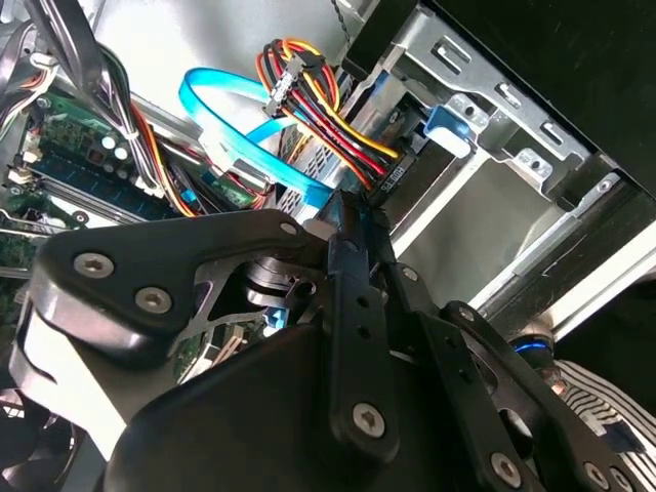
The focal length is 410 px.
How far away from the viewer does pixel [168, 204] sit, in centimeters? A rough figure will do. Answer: Around 29cm.
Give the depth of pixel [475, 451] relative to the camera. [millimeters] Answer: It's roughly 67mm from the lens.
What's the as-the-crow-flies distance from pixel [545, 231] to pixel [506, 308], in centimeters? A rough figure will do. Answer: 4cm or so.
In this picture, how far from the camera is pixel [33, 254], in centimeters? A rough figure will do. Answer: Looks like 31cm.
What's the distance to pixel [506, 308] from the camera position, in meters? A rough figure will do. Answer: Maybe 0.17m.
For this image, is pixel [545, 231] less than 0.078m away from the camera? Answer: no
